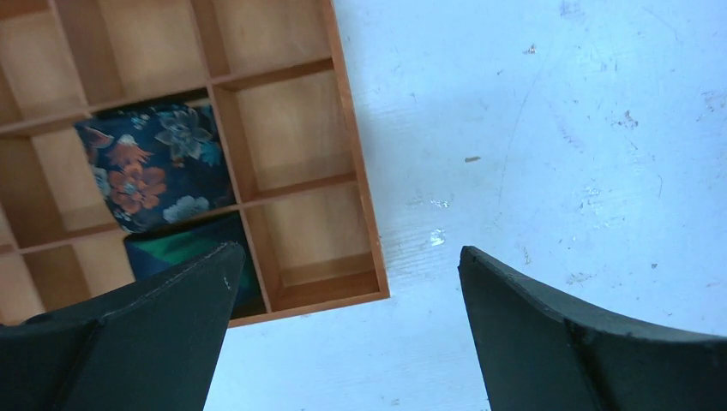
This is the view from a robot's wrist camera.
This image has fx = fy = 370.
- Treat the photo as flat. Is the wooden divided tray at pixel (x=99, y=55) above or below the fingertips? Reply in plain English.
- In the photo, the wooden divided tray at pixel (x=99, y=55) is above the fingertips.
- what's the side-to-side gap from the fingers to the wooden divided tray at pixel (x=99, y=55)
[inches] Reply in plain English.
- To be in line with the wooden divided tray at pixel (x=99, y=55), the fingertips should slide 7.3 in to the left.
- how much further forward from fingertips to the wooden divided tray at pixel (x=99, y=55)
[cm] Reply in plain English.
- The along-axis distance from the fingertips to the wooden divided tray at pixel (x=99, y=55) works out to 17.0 cm.
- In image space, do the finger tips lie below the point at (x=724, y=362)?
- No.
